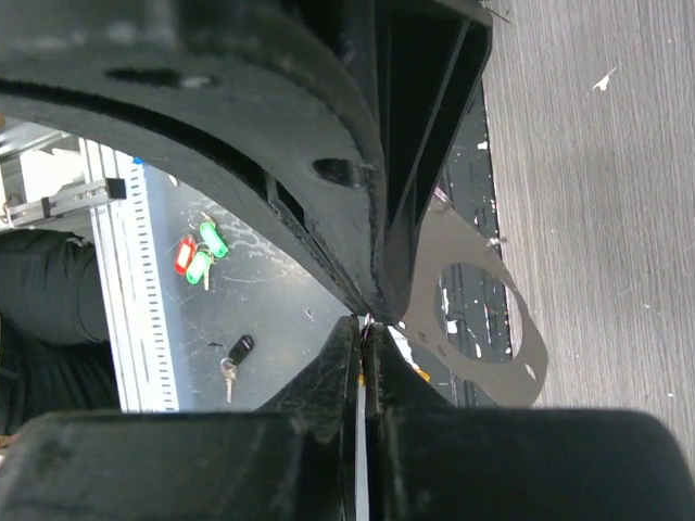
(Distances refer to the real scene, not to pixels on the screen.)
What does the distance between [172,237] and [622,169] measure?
1.745 feet

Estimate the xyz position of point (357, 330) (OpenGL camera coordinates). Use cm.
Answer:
(0.3, -1.9, -12.4)

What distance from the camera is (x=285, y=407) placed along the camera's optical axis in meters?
0.076

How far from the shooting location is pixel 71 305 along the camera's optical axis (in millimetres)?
766

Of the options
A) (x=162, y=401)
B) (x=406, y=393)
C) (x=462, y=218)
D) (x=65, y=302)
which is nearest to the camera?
(x=406, y=393)

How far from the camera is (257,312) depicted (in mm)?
579

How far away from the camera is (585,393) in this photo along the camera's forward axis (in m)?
0.410

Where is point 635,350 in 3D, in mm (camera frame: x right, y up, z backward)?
(248, -77, -387)

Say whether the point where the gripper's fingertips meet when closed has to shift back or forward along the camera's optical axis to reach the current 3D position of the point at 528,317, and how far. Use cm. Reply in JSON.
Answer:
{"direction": "forward", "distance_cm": 27.9}

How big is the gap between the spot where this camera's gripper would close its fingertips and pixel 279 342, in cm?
43.5

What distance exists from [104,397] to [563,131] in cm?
95.3

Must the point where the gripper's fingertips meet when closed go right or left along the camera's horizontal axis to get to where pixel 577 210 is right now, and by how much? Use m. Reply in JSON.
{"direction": "right", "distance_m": 0.196}

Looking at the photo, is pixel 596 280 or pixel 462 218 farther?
pixel 462 218

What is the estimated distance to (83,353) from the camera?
92.0 centimetres

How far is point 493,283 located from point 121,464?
437 millimetres

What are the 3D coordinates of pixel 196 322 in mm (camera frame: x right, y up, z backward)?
(-200, -83, -633)

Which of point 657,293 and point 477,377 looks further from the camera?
point 477,377

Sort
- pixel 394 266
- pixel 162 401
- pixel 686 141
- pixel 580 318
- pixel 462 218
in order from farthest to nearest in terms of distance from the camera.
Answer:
pixel 162 401 → pixel 462 218 → pixel 580 318 → pixel 686 141 → pixel 394 266

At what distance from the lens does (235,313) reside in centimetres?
59.7

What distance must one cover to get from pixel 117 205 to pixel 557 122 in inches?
22.94

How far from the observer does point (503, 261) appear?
43.4 centimetres

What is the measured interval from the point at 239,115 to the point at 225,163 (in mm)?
21

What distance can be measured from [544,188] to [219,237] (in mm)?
383

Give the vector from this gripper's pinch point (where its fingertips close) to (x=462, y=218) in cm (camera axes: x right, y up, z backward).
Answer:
(10.6, 6.0, -30.0)

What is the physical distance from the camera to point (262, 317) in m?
0.577

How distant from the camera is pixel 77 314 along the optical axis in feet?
2.511

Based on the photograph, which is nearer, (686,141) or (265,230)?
(265,230)
